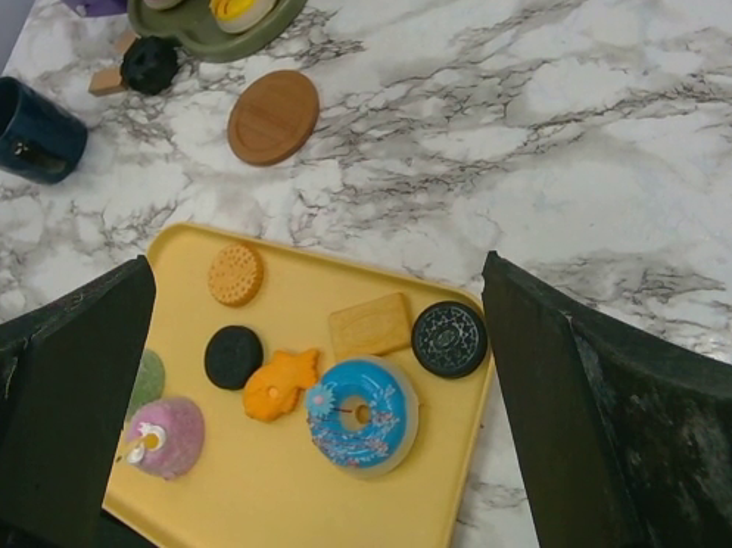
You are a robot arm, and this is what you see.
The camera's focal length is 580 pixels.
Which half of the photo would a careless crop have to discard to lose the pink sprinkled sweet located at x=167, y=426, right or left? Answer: Left
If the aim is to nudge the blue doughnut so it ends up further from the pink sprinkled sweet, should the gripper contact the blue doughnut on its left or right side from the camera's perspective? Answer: Left
